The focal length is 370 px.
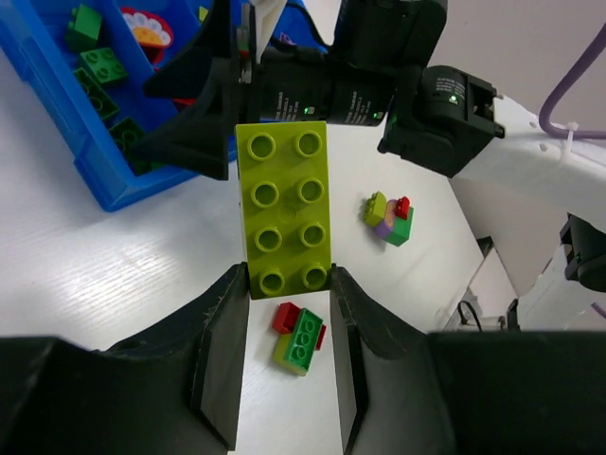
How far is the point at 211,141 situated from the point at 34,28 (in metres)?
0.149

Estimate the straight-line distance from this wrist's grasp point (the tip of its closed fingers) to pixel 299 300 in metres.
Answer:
0.328

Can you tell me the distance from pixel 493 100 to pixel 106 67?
1.165ft

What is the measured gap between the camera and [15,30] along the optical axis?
282 mm

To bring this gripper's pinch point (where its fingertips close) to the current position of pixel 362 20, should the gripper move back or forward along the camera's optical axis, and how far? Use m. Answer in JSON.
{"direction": "forward", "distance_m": 0.094}

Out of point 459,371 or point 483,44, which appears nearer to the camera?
point 459,371

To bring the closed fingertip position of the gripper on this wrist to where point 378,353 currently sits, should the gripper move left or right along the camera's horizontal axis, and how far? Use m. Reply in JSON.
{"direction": "right", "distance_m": 0.019}

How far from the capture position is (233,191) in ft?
1.457

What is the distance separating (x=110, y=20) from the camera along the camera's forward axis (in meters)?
0.351

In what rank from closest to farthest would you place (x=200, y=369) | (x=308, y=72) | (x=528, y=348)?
(x=528, y=348), (x=200, y=369), (x=308, y=72)

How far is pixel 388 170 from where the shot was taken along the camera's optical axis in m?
0.690

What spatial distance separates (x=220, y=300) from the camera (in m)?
0.104

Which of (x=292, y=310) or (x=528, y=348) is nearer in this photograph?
(x=528, y=348)

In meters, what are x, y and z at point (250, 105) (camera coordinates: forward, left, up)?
(0.269, 0.041, 0.089)

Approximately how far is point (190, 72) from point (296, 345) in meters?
0.298

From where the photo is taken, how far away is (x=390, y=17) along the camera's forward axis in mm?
238

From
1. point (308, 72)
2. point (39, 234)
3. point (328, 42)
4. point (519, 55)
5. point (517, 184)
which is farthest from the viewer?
point (519, 55)

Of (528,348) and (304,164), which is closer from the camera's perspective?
(528,348)

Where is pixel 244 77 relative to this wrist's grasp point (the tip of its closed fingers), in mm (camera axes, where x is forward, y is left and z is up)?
(100, 35, 120)

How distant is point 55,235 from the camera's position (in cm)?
31.1

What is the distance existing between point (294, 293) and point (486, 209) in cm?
86.0

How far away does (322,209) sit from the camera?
0.135m

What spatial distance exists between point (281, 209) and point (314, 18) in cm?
64.4

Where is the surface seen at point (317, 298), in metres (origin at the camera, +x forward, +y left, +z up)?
(0.490, -0.015, -0.092)

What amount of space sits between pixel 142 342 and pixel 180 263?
31.8 cm

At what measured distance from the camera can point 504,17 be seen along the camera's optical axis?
71.1cm

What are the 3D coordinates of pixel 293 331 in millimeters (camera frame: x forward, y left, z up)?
(421, 15, -117)
